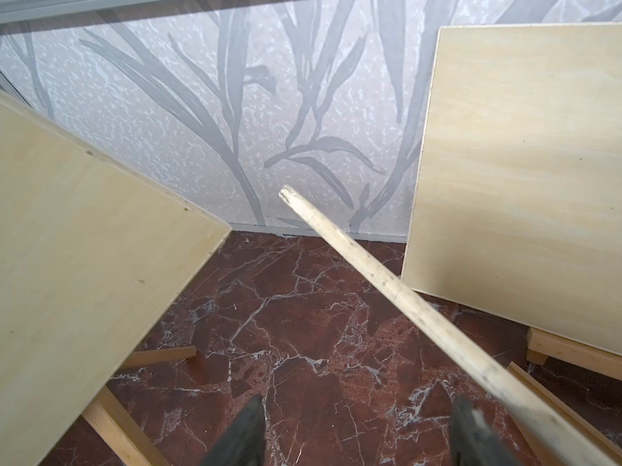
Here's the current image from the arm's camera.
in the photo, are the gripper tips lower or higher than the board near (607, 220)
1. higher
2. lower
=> 2
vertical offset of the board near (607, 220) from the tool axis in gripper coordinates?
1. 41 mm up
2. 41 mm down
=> 2
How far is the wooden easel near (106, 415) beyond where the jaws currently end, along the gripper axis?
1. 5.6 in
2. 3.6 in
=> 2
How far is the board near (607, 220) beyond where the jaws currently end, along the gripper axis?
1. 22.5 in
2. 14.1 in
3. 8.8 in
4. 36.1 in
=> 3
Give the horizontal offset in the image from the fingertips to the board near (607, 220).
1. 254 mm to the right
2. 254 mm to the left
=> 1
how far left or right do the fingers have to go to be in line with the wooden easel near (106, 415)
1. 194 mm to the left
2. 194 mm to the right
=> 1
